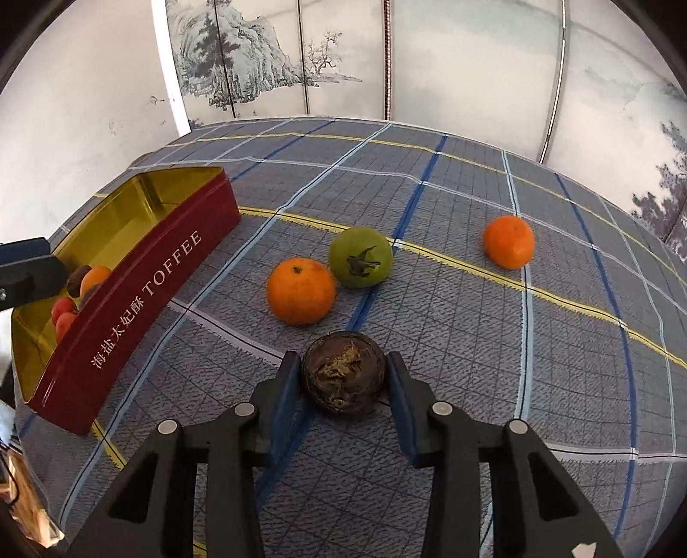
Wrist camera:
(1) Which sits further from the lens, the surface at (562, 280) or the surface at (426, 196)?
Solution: the surface at (426, 196)
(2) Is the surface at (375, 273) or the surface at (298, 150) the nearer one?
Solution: the surface at (375, 273)
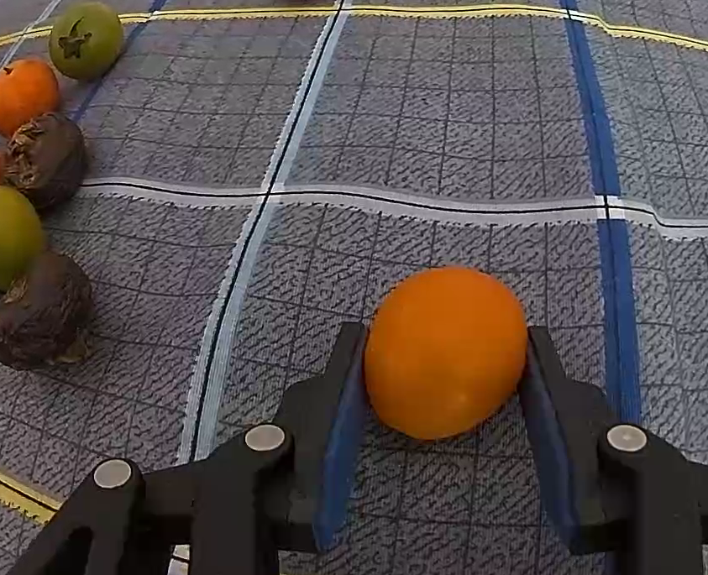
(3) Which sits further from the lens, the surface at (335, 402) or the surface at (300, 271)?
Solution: the surface at (300, 271)
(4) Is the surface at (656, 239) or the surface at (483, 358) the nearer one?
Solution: the surface at (483, 358)
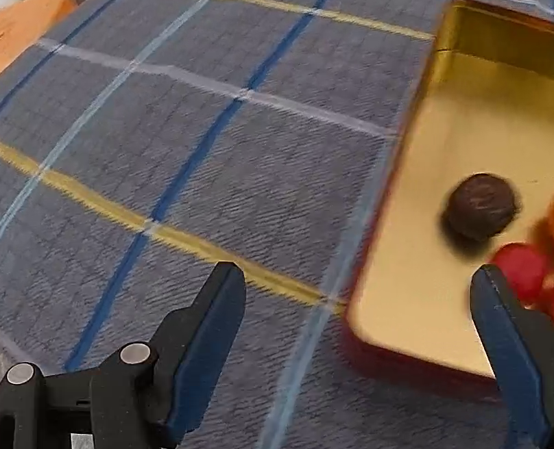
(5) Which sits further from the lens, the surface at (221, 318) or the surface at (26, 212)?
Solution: the surface at (26, 212)
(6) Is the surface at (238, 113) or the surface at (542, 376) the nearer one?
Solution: the surface at (542, 376)
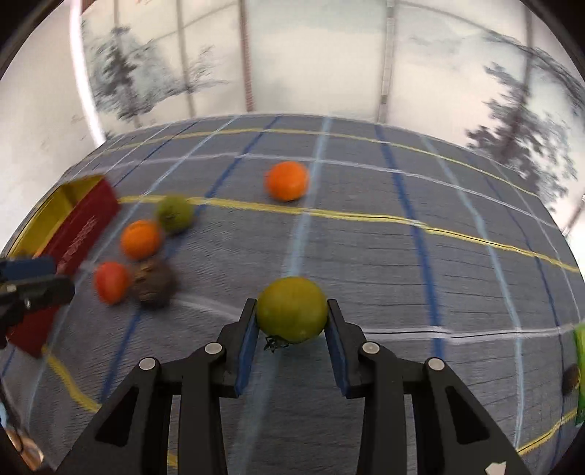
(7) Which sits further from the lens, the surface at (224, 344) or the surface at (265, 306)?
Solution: the surface at (265, 306)
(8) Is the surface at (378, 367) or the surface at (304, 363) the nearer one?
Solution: the surface at (378, 367)
